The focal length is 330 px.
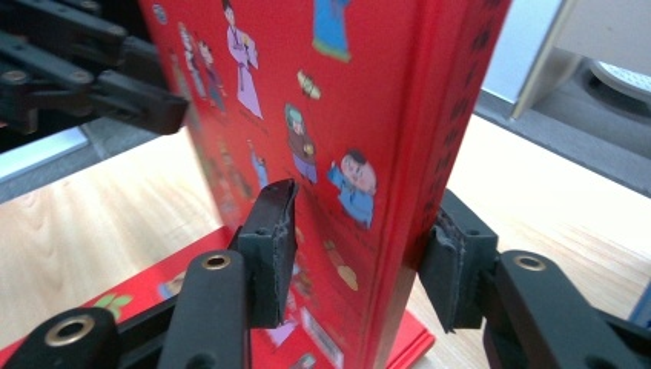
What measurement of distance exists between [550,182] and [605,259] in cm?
9.3

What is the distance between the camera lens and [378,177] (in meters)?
0.064

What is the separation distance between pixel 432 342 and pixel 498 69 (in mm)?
1457

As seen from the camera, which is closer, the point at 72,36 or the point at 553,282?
the point at 553,282

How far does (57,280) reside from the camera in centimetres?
27.3

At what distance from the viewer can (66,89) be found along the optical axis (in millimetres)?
143

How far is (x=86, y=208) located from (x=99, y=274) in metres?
0.086

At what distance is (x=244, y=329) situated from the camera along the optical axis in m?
0.051

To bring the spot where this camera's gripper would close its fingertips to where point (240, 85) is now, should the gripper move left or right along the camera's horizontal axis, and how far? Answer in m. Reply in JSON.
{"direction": "left", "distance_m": 0.039}

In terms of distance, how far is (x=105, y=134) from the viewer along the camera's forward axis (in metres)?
1.417

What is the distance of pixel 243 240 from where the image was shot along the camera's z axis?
70 mm

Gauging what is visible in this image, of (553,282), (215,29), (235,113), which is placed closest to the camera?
(553,282)

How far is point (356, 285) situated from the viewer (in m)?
0.094

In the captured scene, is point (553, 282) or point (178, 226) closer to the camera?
point (553, 282)

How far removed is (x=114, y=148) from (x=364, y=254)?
1.547 meters

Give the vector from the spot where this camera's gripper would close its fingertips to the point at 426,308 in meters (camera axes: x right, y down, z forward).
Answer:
(0.070, 0.089, 0.145)

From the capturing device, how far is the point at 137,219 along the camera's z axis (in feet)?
1.044

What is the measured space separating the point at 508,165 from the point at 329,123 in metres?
0.363

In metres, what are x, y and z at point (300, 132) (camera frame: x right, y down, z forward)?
(-0.006, -0.013, 0.082)

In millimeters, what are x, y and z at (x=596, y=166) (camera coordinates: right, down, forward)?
(1013, -66, 1230)

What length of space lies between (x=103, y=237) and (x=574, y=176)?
481 millimetres

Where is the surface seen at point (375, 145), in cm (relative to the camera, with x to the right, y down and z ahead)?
(0.9, -0.7, 6.1)

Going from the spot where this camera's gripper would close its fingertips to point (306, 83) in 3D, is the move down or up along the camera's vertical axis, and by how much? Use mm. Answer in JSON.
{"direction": "up", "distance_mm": 28}

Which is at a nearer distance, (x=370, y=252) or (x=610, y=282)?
(x=370, y=252)

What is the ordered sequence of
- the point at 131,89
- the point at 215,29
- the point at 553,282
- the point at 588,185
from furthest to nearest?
the point at 588,185 > the point at 131,89 > the point at 215,29 > the point at 553,282

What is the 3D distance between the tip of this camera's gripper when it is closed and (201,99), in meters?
0.099

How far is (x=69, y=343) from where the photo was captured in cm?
5.0
